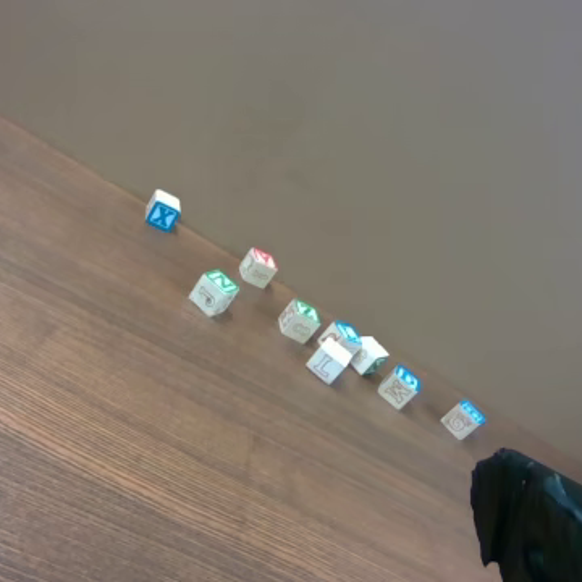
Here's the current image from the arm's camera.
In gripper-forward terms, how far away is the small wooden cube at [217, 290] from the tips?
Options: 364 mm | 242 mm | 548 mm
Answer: 364 mm
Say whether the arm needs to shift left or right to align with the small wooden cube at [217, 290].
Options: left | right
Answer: left
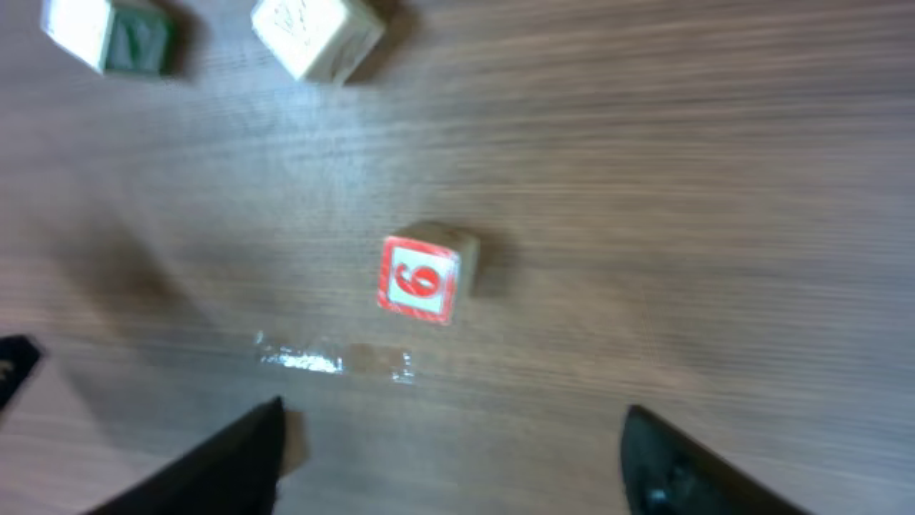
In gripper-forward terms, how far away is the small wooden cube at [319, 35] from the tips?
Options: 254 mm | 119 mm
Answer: 119 mm
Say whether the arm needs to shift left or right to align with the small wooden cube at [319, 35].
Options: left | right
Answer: left
